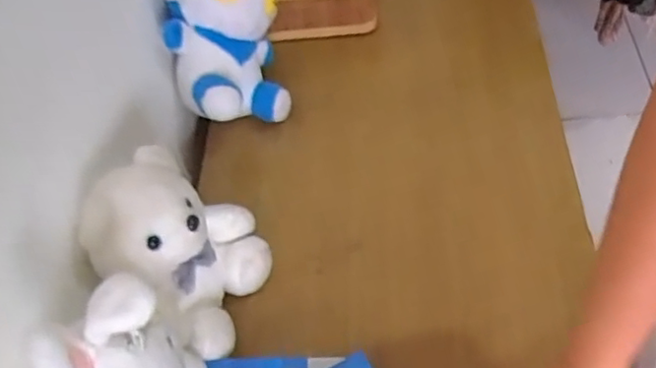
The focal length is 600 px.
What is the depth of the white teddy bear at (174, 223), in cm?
64.4
